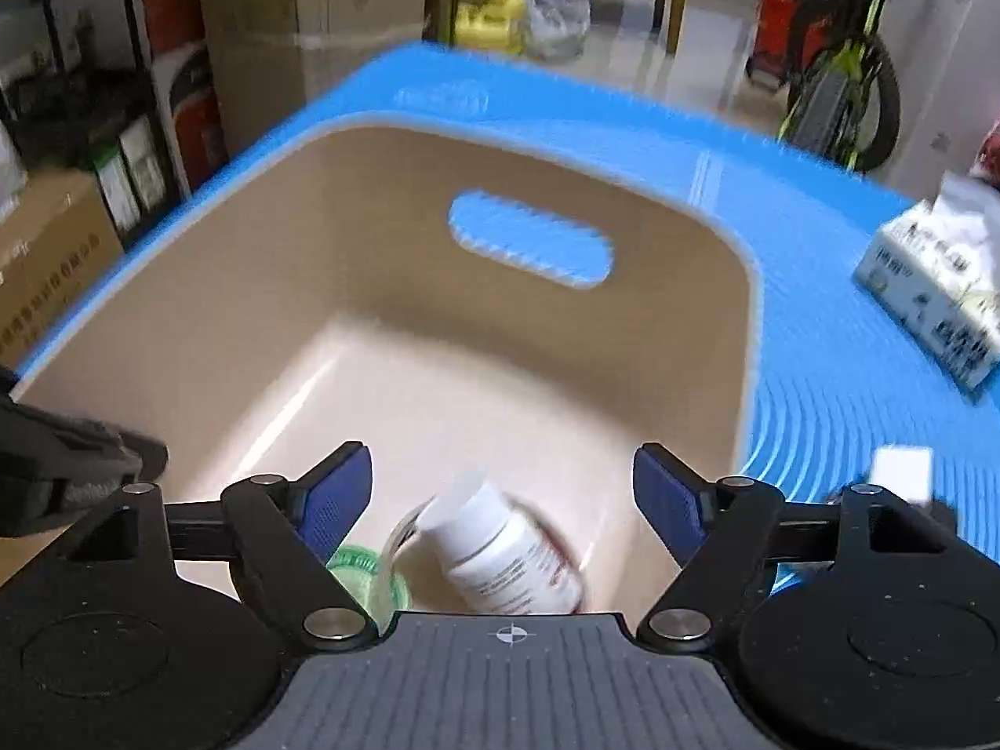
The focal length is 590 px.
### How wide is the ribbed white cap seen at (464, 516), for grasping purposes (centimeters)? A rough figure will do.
around 3 centimeters

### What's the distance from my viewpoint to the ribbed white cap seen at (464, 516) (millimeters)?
around 196 millimeters

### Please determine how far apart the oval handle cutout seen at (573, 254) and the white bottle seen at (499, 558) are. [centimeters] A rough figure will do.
around 23 centimeters

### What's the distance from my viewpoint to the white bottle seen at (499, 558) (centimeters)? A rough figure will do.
around 19 centimeters

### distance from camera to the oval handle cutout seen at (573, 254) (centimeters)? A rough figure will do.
around 38 centimeters

